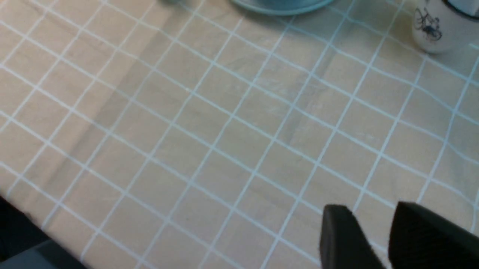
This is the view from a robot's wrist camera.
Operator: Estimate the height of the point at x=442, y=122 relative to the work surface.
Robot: about 0.0 centimetres
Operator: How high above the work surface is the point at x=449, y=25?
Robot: about 6.1 centimetres
